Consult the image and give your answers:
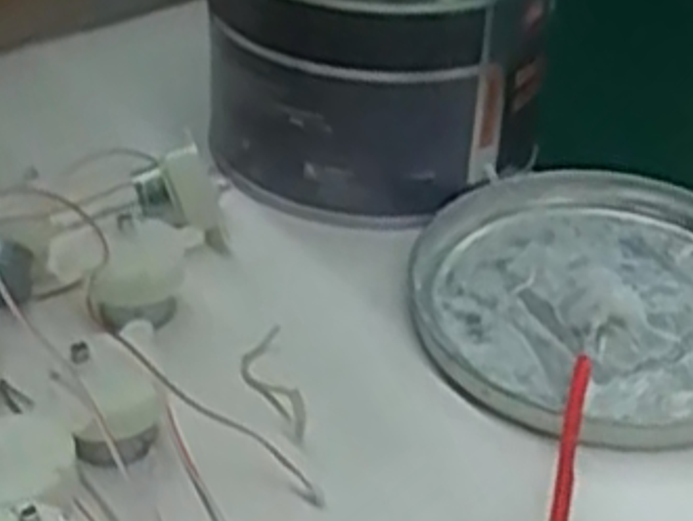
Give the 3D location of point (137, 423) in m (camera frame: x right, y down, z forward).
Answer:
(-0.058, 0.045, 0.364)

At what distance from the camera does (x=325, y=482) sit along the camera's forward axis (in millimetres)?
368

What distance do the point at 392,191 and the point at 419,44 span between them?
0.052m

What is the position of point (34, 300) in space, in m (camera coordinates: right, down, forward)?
(-0.102, 0.013, 0.429)

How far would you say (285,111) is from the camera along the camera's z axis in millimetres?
458

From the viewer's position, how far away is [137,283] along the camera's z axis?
40.2cm

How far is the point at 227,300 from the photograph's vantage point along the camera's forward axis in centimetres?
42.9

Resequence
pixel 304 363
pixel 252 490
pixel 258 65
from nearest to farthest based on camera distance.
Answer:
pixel 252 490 → pixel 304 363 → pixel 258 65

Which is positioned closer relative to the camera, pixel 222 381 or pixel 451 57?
pixel 222 381

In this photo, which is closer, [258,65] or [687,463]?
[687,463]

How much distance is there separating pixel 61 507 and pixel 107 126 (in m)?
0.292

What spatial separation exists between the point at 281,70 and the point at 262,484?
151 mm

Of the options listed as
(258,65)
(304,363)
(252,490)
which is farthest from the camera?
(258,65)

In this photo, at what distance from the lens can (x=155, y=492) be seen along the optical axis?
35.4cm

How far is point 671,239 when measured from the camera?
0.461 metres

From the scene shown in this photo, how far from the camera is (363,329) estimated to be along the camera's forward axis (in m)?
0.419

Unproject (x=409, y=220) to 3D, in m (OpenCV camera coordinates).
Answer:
(0.022, -0.014, 0.452)

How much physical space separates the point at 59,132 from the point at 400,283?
215 millimetres

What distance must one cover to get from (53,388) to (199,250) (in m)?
0.083

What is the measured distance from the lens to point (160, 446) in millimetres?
370

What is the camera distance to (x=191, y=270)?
16.65 inches

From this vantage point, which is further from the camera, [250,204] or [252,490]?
[250,204]
